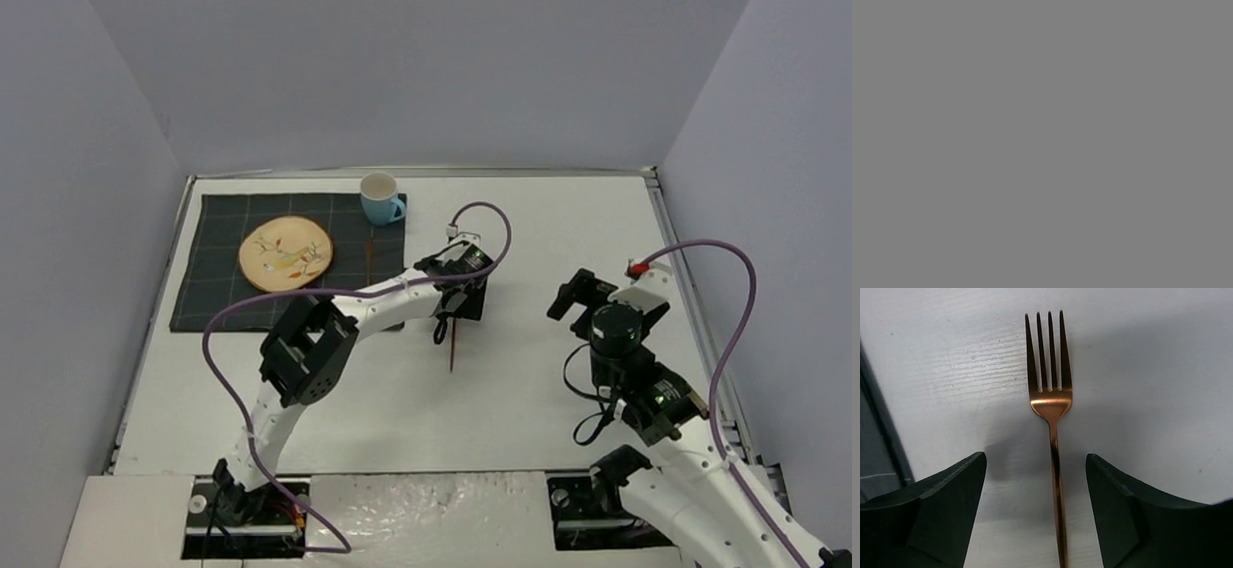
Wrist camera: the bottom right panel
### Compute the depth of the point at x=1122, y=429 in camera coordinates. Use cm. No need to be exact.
15

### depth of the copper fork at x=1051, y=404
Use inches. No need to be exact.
5

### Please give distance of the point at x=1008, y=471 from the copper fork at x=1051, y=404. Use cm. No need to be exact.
5

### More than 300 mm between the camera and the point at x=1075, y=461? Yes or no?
no

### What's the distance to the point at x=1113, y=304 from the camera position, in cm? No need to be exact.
13

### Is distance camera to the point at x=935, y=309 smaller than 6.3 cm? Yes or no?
no

